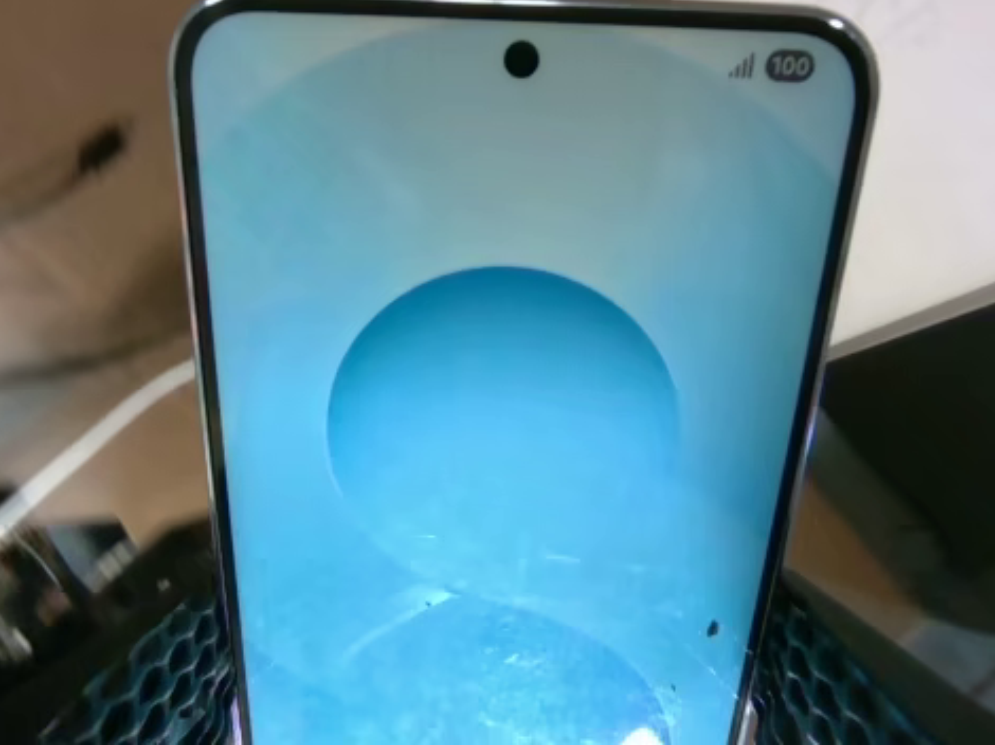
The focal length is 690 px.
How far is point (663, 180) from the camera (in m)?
0.07
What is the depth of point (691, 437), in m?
0.08
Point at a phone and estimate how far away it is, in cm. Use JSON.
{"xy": [517, 187], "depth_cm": 7.0}
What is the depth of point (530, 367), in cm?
7.6
